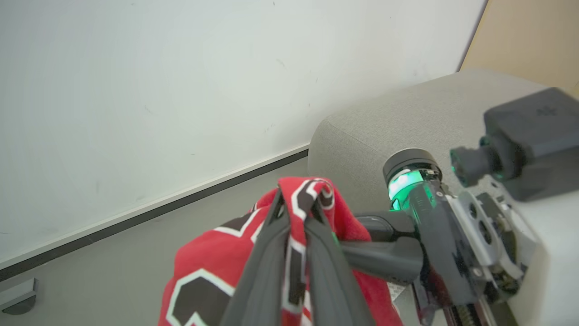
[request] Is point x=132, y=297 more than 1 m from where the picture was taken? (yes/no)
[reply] no
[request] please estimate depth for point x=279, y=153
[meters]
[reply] 0.971 m
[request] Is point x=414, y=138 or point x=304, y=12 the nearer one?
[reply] point x=414, y=138
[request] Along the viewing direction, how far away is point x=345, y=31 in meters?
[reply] 0.834 m
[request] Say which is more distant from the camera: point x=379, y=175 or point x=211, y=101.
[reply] point x=211, y=101
